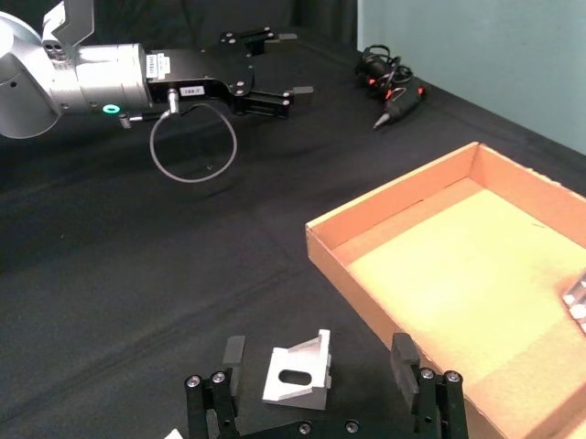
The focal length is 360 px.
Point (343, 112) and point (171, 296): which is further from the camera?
point (343, 112)
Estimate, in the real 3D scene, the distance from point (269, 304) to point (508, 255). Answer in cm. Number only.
20.3
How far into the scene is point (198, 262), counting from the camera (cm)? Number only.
31.4
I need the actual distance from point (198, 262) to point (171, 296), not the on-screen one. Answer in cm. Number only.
3.8
